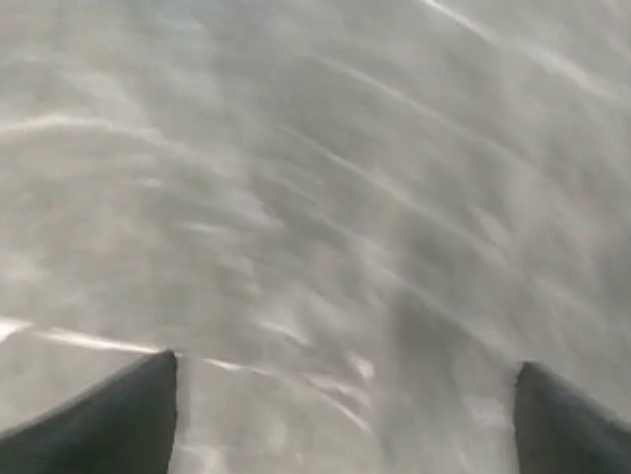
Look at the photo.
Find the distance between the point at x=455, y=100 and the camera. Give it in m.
Roughly 0.306 m from the viewpoint.
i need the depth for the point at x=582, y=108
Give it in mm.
293 mm or so.
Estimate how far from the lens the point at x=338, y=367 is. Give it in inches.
Somewhere near 11.7 in.
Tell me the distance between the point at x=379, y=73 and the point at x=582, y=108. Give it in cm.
The distance is about 8.3 cm.
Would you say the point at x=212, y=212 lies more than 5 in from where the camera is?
yes
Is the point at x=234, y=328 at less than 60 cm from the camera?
yes
